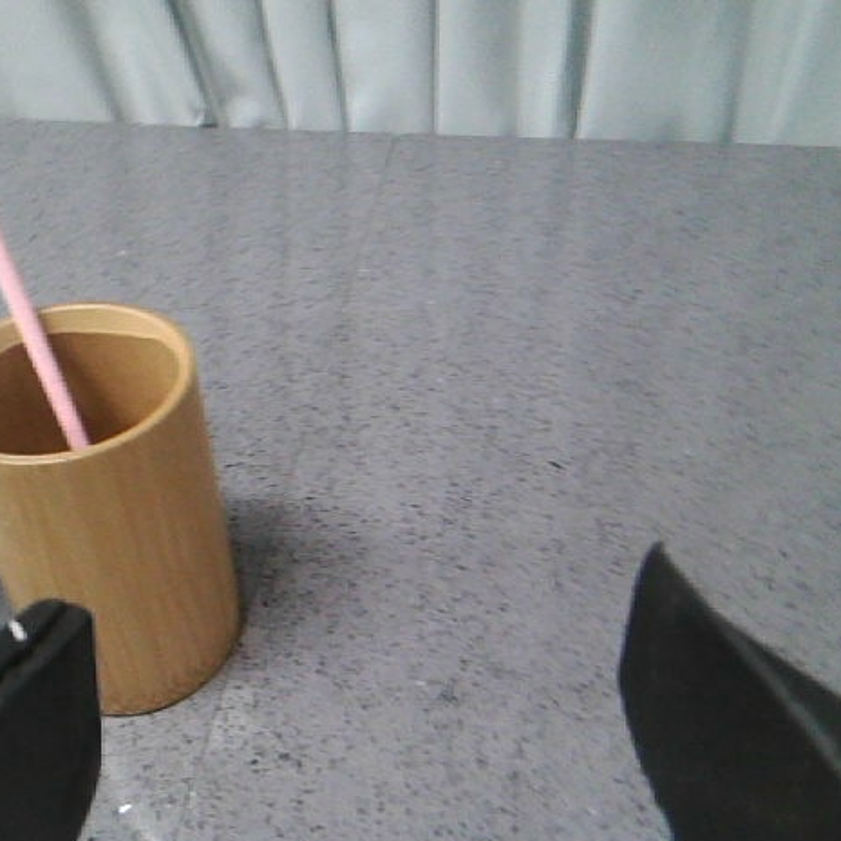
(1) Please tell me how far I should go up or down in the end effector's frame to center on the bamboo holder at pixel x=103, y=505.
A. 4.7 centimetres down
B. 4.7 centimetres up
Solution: A
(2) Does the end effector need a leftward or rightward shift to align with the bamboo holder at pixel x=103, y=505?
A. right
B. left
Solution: B
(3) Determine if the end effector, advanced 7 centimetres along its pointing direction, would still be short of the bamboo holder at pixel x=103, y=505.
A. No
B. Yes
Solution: B
